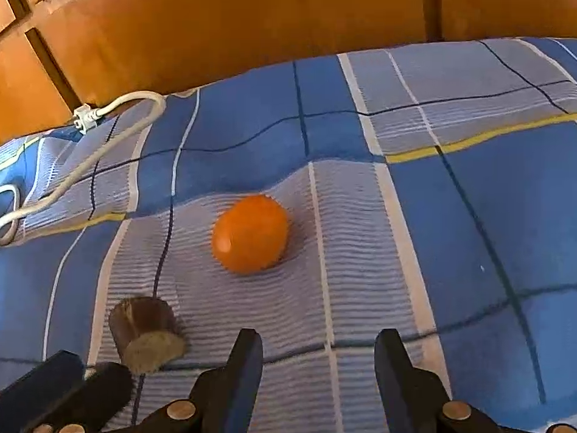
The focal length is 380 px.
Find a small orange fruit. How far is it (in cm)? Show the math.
Pixel: (249, 238)
Edges: (222, 264), (280, 206)
Size in the image = sqrt((280 - 222)^2 + (264 - 206)^2) = 82 px
True size ≈ 3.9 cm
Depth = focal length * true size / size in the image = 380 * 3.9 / 82 = 18.1 cm
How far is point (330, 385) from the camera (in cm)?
13.5
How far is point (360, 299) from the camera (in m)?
0.156
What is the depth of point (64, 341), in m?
0.177
